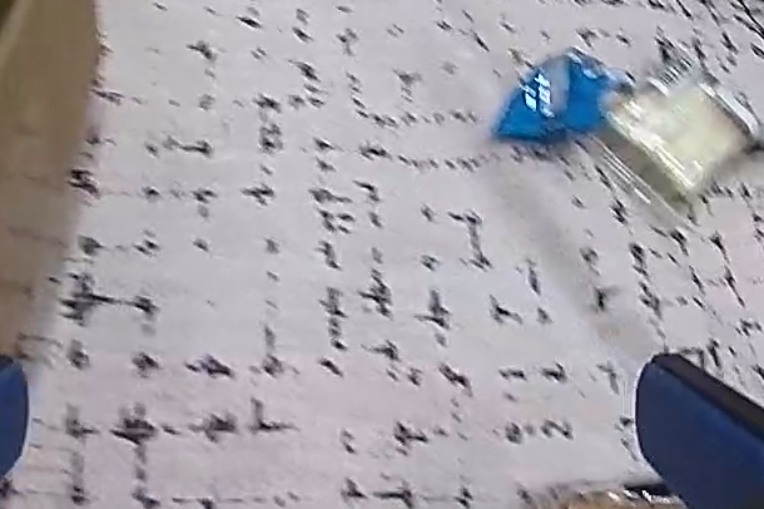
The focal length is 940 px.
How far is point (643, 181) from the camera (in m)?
0.382
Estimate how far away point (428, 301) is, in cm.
33.1
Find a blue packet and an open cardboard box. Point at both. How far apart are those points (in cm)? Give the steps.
Blue packet: at (547, 100), depth ≈ 36.3 cm
Open cardboard box: at (44, 107), depth ≈ 25.9 cm
Gap across the image ≈ 16.7 cm
Depth gap = 36.3 − 25.9 = 10.4 cm
Distance = √(gap across the image² + depth gap²) = √(16.7² + 10.4²) = 19.7 cm
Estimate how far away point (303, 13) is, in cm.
41.1
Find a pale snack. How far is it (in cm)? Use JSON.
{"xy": [683, 132], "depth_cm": 38.5}
